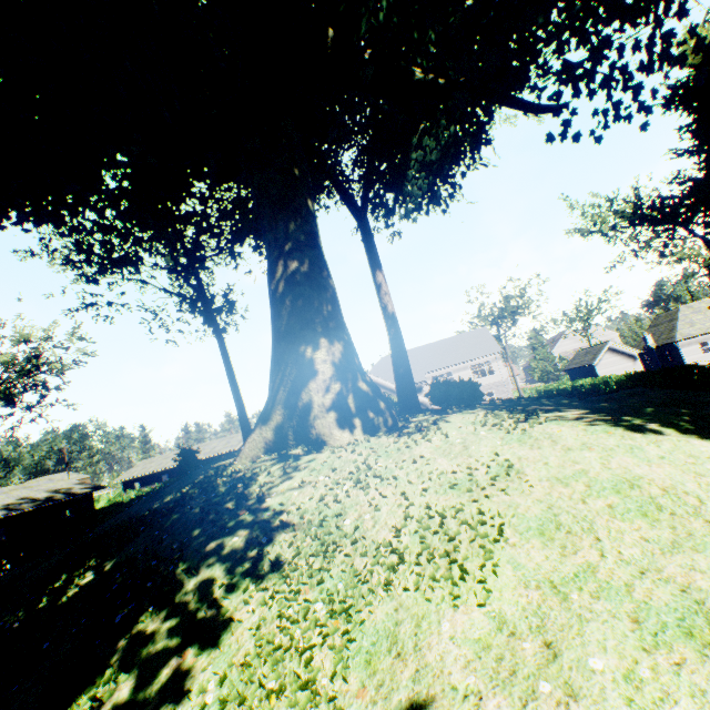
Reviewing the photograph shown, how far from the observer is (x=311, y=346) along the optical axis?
929 centimetres

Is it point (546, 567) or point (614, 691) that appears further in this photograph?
point (546, 567)

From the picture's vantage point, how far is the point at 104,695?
3.82 metres

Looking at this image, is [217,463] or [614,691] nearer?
[614,691]

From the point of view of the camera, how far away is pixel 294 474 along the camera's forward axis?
301 inches

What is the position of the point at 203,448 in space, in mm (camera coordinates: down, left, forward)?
(14457, 23354, 54750)

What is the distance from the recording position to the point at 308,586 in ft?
13.6

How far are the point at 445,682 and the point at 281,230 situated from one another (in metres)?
9.81

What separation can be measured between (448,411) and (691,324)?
54.6 meters

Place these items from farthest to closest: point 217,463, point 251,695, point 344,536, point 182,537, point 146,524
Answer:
point 217,463, point 146,524, point 182,537, point 344,536, point 251,695

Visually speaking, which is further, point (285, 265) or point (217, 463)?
point (217, 463)

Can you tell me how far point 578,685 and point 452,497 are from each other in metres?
2.86

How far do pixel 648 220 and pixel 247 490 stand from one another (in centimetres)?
3499

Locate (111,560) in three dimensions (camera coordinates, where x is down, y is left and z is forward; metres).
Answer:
(4.58, 5.42, 7.90)

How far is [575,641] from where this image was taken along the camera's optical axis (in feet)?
9.18

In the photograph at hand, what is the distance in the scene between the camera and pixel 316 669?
320 centimetres

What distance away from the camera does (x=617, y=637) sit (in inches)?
108

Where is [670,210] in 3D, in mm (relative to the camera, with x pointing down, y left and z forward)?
(-10214, -22268, 25047)

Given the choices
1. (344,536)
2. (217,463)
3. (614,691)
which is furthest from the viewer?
(217,463)

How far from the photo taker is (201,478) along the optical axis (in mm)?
10289

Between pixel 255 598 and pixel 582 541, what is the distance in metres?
3.99

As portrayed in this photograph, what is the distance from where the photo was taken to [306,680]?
3137 millimetres

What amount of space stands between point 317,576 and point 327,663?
1166mm
